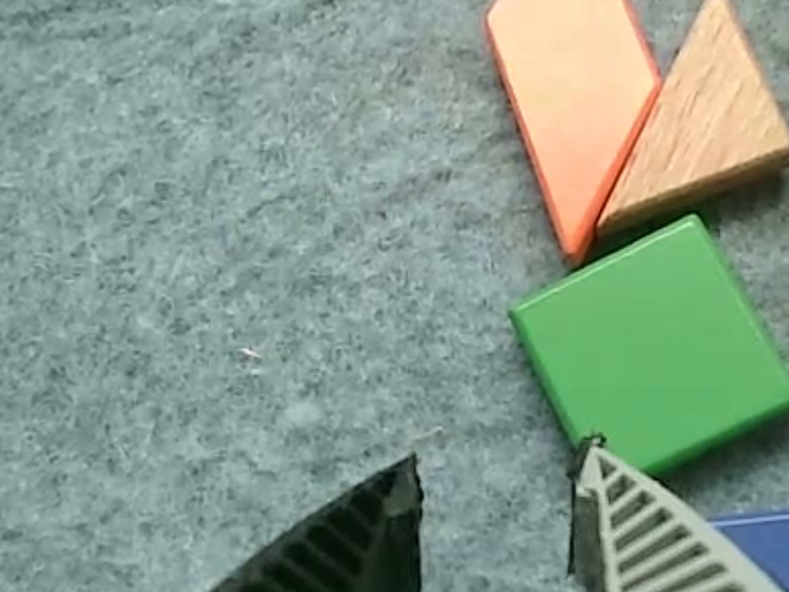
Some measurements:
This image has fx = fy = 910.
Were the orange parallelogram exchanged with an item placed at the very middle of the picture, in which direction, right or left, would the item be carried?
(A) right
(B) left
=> A
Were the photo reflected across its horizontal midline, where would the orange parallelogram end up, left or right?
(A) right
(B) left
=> A
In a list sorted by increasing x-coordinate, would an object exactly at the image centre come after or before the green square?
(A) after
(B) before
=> B
